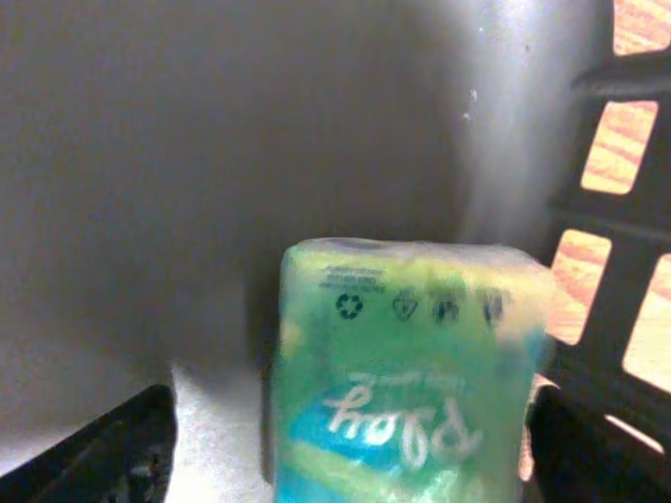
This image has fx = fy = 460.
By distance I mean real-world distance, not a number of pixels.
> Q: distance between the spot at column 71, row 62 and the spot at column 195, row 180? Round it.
0.03 m
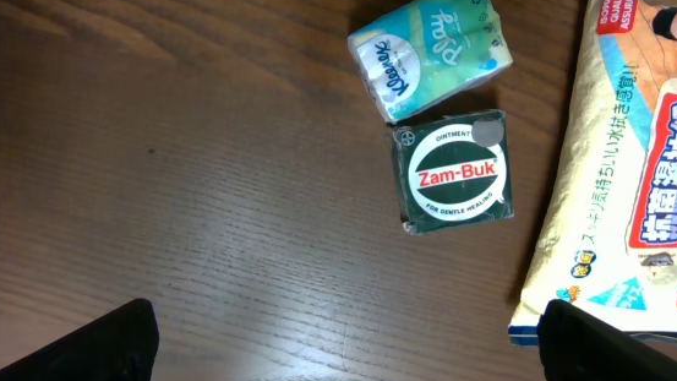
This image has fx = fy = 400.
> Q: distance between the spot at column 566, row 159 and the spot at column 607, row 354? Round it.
0.18 m
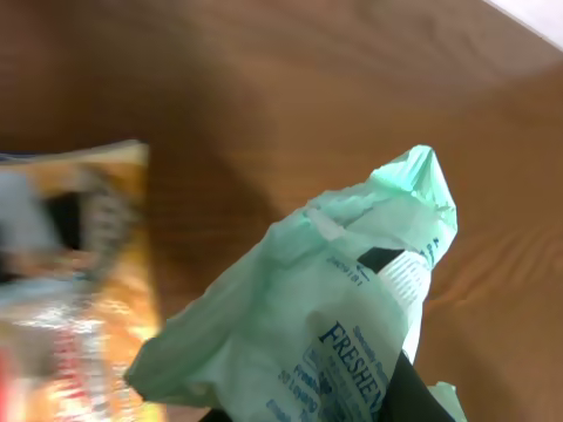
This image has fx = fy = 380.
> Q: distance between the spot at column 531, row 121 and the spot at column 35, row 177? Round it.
0.56 m
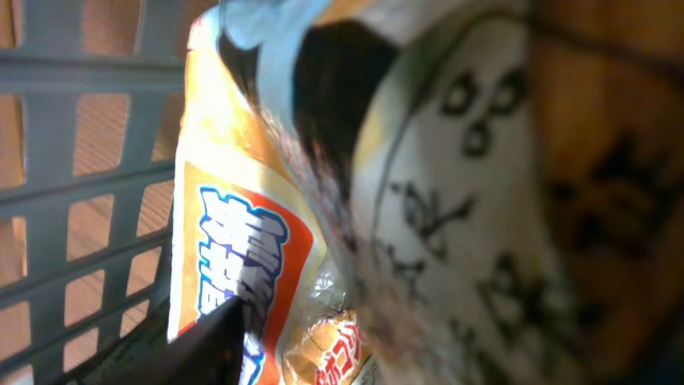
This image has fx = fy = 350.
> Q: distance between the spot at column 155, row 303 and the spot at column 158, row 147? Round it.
0.10 m
